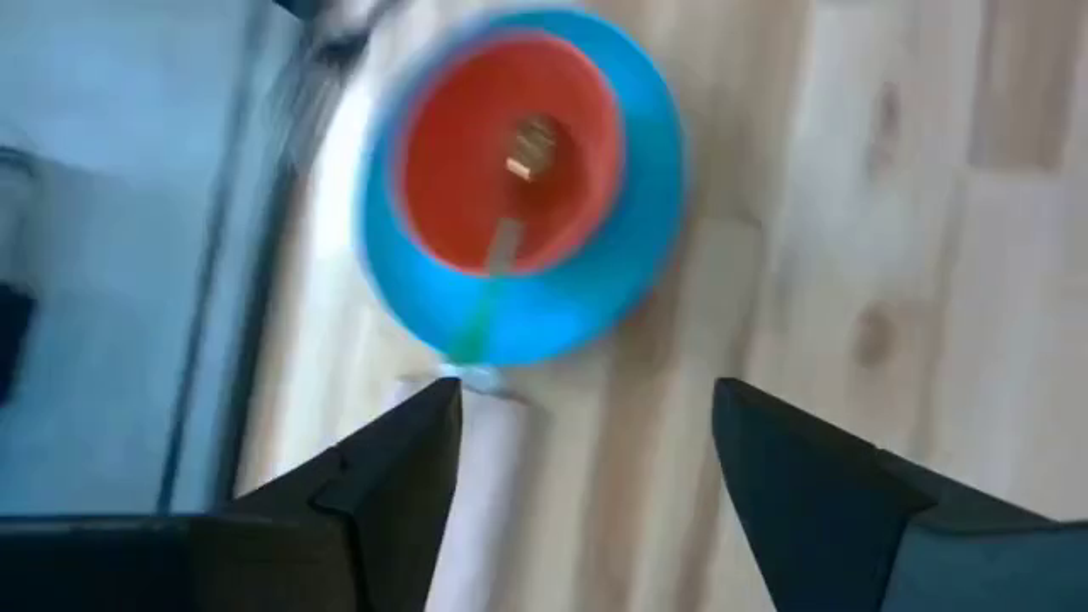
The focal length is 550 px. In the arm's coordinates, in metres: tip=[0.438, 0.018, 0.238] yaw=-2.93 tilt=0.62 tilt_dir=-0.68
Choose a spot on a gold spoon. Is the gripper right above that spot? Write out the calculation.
Gold spoon: pixel (532, 145)
Spot straight below the gripper: (734, 385)
Gap right in the image ≈ -0.118 m
Gap up in the image ≈ 0.158 m
Image right, in the arm's axes = (cos(yaw), sin(yaw)) = (cos(-2.93), sin(-2.93)) = (-0.978, -0.210)
Image up, in the arm's axes = (-sin(yaw), cos(yaw)) = (0.210, -0.978)
Move = gap right × image right + gap up × image up = -0.118 × (-0.978, -0.210) + 0.158 × (0.210, -0.978) = (0.149, -0.130) m
New position = tip + move = (0.438, 0.018) + (0.149, -0.130) = (0.587, -0.112) m
Distance to move = √(0.149² + (-0.130)²) = 0.198 m
Lined up (within 0.02 m)? 0.198 ≥ 0.02, so no
